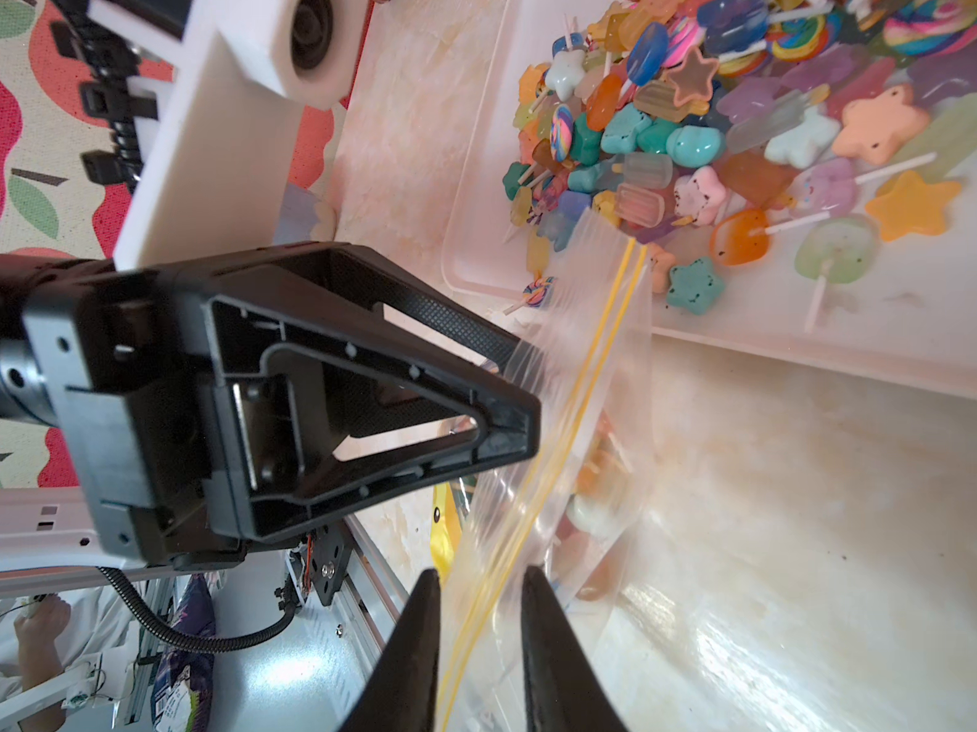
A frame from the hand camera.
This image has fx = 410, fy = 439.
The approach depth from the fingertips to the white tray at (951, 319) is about 6 centimetres.
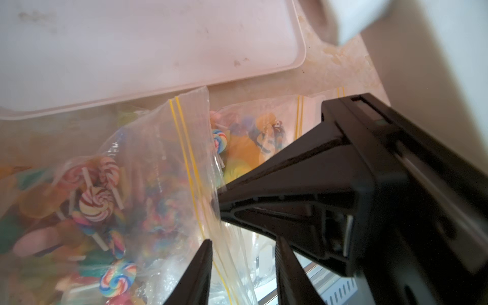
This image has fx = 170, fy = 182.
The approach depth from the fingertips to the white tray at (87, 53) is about 13 centimetres.
